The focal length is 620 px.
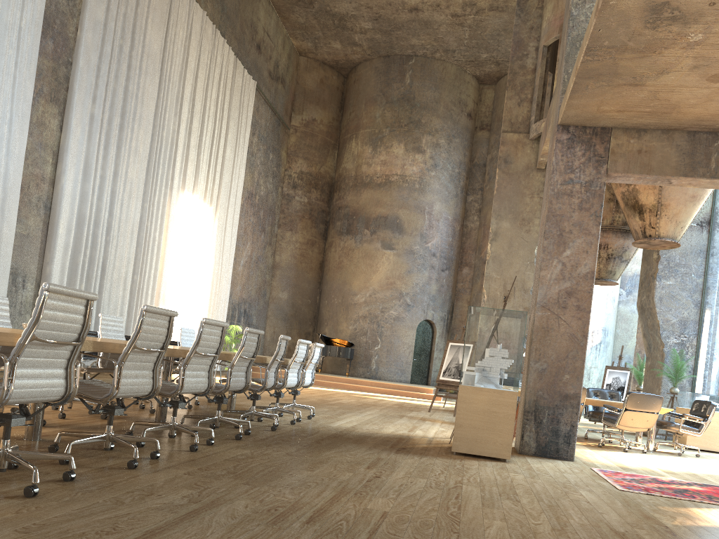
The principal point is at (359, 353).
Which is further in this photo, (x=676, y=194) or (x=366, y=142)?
(x=366, y=142)

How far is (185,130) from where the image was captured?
568 inches

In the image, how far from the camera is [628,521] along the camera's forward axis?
4054 millimetres

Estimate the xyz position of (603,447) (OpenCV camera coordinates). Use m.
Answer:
(3.68, 1.43, 9.31)

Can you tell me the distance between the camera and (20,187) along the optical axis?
980cm

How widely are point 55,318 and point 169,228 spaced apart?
11.8 meters

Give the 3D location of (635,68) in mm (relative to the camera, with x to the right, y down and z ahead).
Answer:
(2563, -2647, 5739)

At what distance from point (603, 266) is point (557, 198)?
9.35 metres

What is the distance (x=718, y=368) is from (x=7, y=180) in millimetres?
26714

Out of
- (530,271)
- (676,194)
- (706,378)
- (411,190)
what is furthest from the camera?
(706,378)

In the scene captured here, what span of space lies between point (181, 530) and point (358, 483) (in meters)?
1.71

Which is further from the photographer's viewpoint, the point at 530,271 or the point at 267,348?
the point at 267,348

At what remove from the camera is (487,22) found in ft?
61.4

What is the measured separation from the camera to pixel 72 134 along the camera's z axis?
10596 mm

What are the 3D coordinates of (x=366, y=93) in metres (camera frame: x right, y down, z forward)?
(0.24, -9.17, 21.82)

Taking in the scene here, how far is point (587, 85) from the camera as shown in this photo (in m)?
6.18

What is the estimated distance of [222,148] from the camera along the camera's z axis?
54.0 ft

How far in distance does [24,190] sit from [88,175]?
1.45 meters

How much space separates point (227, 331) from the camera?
1863 centimetres

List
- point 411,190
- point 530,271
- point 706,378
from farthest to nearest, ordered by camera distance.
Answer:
point 706,378 > point 411,190 > point 530,271

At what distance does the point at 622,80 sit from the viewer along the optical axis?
5985mm

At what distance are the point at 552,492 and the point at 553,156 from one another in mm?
4197
